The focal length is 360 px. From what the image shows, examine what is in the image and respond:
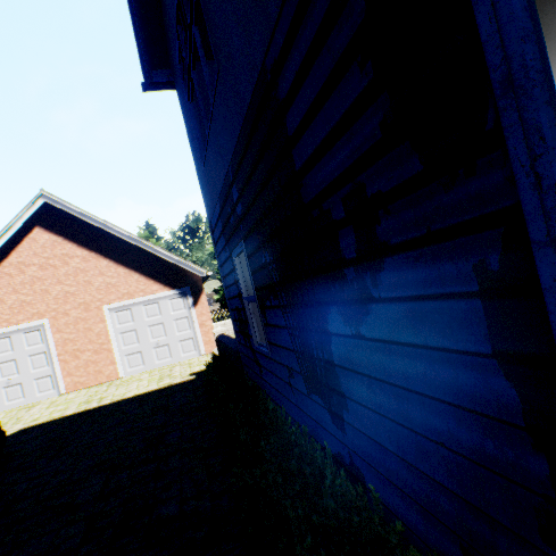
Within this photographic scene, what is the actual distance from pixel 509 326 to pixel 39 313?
16.5m

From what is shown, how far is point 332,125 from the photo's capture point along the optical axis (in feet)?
6.52

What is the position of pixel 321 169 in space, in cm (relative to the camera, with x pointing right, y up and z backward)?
(26, 65, -223)

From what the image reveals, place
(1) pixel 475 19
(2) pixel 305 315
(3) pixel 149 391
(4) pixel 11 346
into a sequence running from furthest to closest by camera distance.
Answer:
1. (4) pixel 11 346
2. (3) pixel 149 391
3. (2) pixel 305 315
4. (1) pixel 475 19

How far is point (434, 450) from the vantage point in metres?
1.73

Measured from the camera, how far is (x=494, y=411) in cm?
132

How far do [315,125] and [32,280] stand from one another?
614 inches

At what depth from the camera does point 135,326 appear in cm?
1511

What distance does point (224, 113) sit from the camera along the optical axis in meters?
4.27

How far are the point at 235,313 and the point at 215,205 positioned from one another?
81.8 inches

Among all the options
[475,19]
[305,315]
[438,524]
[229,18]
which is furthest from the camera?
[229,18]

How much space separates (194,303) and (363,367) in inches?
556

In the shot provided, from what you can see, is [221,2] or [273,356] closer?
[221,2]

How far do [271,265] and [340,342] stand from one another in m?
1.50

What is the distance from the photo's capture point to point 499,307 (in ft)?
3.94

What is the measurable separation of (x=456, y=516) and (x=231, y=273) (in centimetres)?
522

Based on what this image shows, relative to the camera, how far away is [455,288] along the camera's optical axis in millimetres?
1374

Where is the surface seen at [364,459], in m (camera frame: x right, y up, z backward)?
(0.62, -1.31, -2.58)

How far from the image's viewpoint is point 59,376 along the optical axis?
1418 centimetres

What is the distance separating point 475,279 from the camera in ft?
4.17

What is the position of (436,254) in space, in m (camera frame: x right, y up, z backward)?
(0.62, 0.09, -1.43)

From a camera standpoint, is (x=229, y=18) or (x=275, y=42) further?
(x=229, y=18)

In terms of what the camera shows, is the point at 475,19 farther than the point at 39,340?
No
